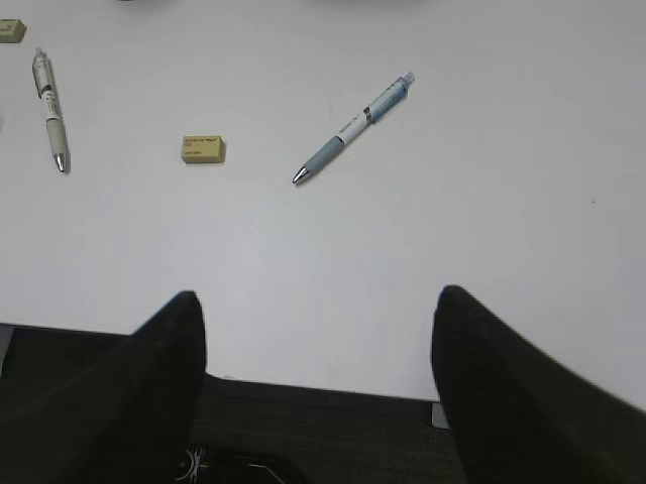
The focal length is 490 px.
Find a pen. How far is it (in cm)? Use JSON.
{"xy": [396, 93], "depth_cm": 42.4}
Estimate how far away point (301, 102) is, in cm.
43.5
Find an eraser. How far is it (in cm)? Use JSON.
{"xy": [198, 148], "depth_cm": 41.1}
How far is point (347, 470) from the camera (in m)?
1.011
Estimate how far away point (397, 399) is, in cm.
33.9
